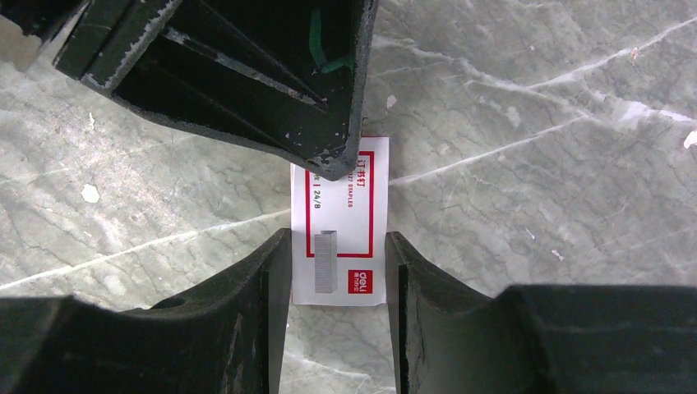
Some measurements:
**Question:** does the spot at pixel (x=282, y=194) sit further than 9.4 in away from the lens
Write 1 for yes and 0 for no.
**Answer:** 0

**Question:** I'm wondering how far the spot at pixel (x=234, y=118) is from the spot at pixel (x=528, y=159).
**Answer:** 4.9 in

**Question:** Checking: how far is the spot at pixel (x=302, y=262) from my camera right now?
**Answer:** 5.7 in

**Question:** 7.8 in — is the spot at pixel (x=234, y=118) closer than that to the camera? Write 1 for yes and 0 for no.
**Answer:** 1

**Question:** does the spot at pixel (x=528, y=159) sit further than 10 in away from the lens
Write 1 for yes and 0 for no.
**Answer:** 0

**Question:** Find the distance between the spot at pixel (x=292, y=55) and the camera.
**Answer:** 3.4 in

